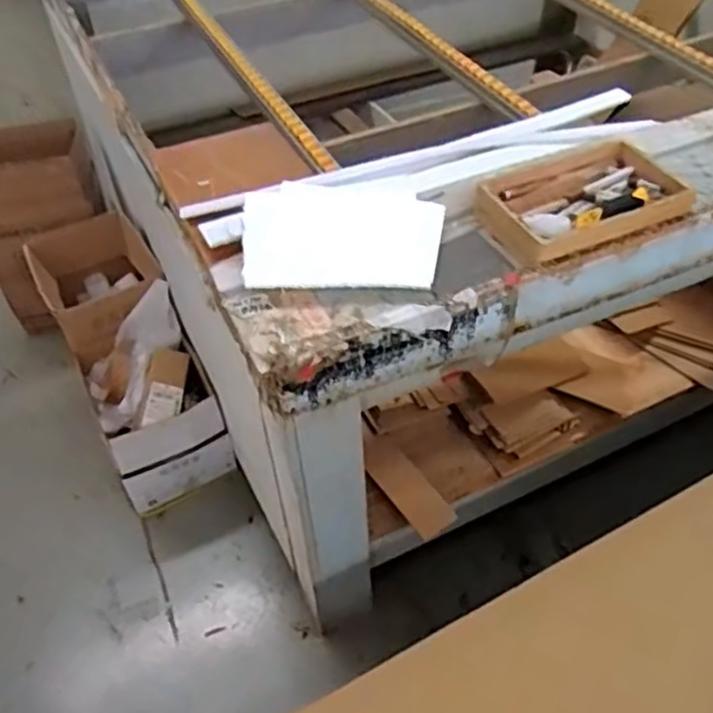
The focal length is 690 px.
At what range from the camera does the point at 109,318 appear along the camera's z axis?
5.509 feet

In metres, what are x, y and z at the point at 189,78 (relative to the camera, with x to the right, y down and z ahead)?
(-0.464, -0.774, 1.918)

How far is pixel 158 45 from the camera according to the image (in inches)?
69.36

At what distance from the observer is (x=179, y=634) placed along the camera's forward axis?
57.42 inches

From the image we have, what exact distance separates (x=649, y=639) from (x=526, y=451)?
0.62m

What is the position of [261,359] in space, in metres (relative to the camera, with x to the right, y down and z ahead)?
(-0.121, 0.004, 0.883)

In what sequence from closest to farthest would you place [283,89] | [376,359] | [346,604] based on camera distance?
[376,359] < [346,604] < [283,89]

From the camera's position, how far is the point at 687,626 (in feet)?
2.61

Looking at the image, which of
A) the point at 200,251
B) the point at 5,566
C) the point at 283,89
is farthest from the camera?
the point at 283,89

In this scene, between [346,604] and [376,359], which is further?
[346,604]

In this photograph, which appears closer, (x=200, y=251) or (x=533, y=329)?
(x=533, y=329)

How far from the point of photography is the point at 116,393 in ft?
5.28

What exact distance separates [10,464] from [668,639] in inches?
63.82

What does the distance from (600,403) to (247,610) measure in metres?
0.88

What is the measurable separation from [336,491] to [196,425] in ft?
1.90

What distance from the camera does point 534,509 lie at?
1.58 m

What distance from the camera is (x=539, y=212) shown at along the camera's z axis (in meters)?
1.05

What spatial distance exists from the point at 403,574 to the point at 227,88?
1.49 meters

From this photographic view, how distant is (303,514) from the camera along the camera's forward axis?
1161 mm

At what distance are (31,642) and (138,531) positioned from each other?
0.31m

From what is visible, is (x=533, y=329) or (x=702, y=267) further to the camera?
(x=702, y=267)

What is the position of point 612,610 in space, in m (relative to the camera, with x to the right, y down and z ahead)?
(0.309, 0.307, 0.835)

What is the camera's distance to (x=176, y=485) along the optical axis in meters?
1.62
